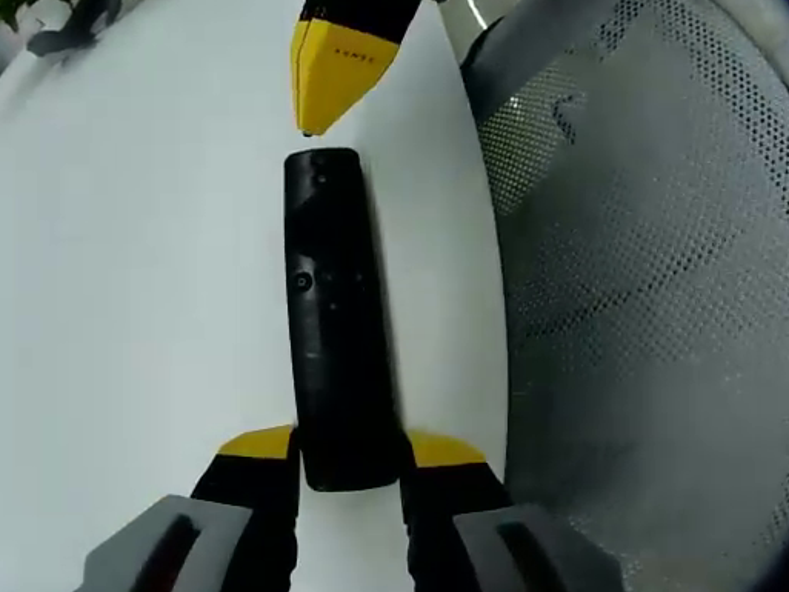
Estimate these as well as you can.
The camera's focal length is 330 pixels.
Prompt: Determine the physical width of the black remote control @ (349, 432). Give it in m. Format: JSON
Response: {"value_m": 0.034}

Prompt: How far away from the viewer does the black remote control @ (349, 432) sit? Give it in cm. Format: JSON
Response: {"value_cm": 10.4}

